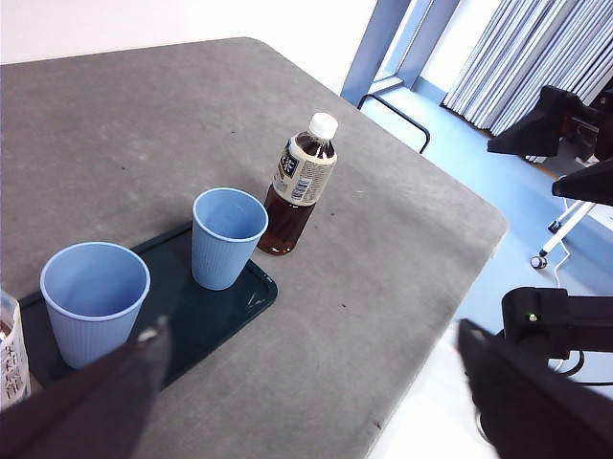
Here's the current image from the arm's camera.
Operator: lateral offset of the dark bottle located at (x=298, y=187) from the gripper fingers? [mm]
Robot: Left 21 mm.
Operator: How far forward is the dark bottle located at (x=298, y=187), measured from the fingertips along where the gripper points? [mm]
Robot: 425 mm.
